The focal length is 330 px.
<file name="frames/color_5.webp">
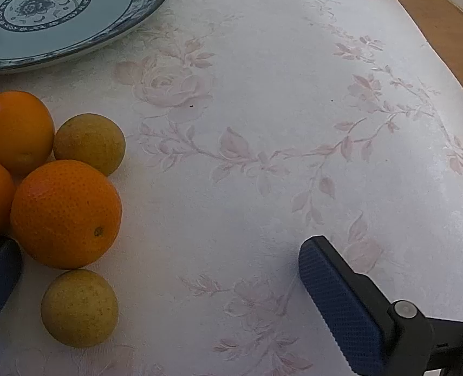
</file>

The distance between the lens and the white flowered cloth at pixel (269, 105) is 6.3 inches.
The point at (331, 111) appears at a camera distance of 6.5 inches.
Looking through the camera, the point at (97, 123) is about 4.3 inches away.
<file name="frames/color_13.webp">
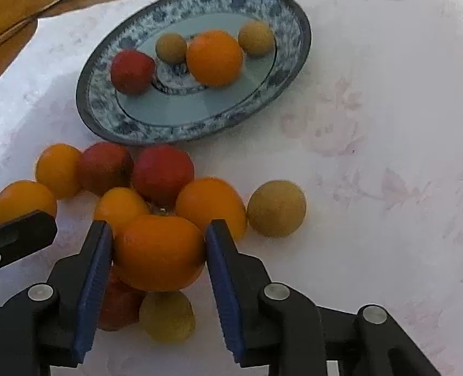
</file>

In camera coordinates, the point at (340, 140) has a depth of 6.8 inches.
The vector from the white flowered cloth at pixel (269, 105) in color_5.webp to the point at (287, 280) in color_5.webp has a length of 3.4 inches.
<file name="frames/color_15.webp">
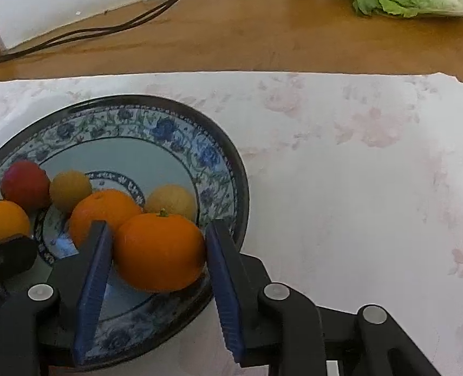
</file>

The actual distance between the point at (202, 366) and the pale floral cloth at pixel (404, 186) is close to 5.4 inches.
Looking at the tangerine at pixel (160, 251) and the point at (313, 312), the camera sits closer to the point at (313, 312).
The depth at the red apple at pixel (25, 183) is 6.2 inches.
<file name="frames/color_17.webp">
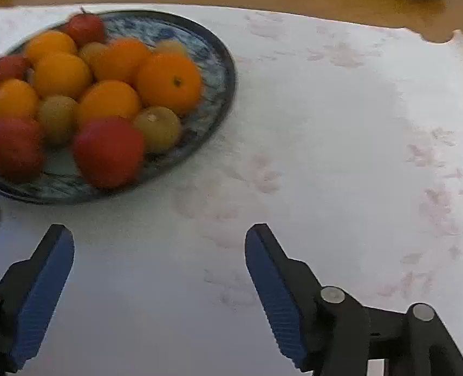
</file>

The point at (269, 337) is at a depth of 4.9 inches.
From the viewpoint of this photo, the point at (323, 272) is 5.6 inches away.
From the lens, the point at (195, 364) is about 4.6 inches away.
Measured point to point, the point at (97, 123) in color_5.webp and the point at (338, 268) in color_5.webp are 3.7 inches apart.
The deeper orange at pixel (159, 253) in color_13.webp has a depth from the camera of 4.4 inches.
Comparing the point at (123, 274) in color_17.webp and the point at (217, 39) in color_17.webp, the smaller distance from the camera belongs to the point at (123, 274) in color_17.webp.
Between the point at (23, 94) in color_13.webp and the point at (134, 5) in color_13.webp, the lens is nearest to the point at (23, 94) in color_13.webp.
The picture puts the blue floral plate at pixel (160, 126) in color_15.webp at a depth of 8.0 inches.
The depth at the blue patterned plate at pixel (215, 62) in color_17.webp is 7.7 inches.
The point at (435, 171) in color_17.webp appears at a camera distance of 6.7 inches.
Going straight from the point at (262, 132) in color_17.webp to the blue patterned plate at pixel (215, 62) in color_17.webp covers 2.2 inches.
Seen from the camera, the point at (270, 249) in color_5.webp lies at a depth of 4.7 inches.
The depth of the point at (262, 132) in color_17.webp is 7.3 inches.
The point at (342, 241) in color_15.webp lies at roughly 6.2 inches from the camera.
